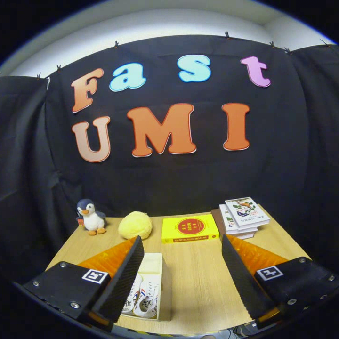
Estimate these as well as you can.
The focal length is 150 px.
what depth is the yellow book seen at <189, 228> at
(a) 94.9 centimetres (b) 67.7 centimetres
b
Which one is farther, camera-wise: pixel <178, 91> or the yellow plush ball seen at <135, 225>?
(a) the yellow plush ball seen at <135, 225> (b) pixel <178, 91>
b
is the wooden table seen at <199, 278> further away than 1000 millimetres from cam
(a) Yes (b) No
b
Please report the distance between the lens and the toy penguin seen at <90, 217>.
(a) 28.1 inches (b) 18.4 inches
a
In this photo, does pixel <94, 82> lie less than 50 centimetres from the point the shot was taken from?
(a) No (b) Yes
a
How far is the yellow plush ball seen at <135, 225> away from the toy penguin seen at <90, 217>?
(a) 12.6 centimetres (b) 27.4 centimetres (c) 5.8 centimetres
b
